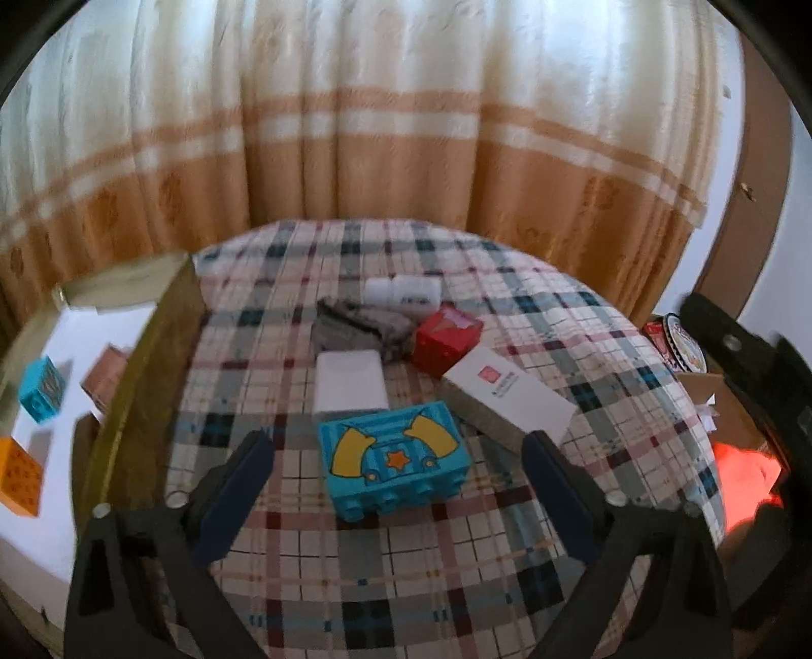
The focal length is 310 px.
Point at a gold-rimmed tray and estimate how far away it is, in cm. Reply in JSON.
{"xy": [153, 365], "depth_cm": 13.6}
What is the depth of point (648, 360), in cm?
21.6
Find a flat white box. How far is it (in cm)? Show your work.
Location: (350, 381)
Endpoints: (315, 383), (383, 377)
Apparent size = sqrt((383 - 315)^2 + (383 - 377)^2) = 68 px
Physical size ≈ 3.7 cm
Depth = focal length * physical size / apparent size = 310 * 3.7 / 68 = 16.9 cm
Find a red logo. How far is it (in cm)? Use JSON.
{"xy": [489, 373], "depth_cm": 17.4}
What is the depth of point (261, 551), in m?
0.11
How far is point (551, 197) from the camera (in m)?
0.47
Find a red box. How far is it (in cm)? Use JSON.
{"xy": [447, 341], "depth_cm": 18.5}
